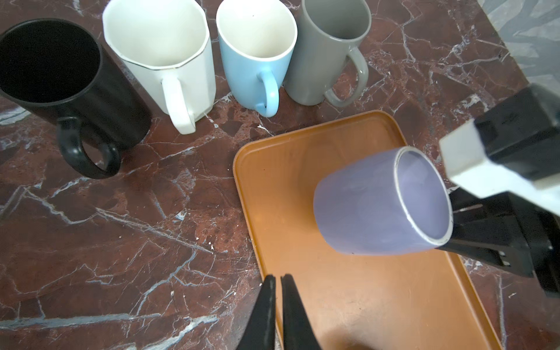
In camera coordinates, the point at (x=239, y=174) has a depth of 26.1 cm.
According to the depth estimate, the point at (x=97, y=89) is 16.8 cm from the camera.
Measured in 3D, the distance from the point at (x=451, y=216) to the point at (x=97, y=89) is 31.3 cm.
